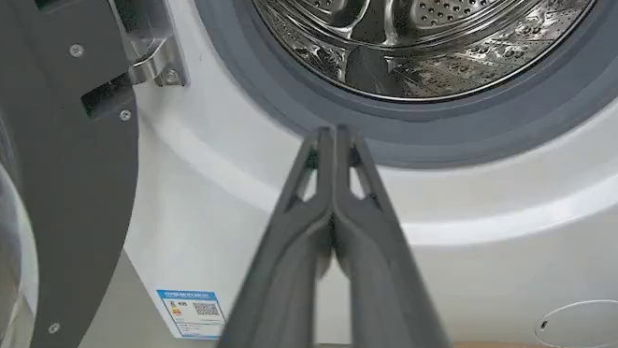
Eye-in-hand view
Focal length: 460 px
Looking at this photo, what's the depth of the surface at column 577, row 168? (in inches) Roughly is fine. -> ~15 in
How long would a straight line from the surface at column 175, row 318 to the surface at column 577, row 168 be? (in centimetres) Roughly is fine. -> ~49 cm
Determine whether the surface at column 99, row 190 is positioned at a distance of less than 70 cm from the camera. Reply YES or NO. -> YES
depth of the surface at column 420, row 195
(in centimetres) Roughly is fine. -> ~42 cm
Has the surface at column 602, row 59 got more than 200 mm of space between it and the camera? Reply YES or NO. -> YES
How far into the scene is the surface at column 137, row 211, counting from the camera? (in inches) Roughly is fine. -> ~18 in
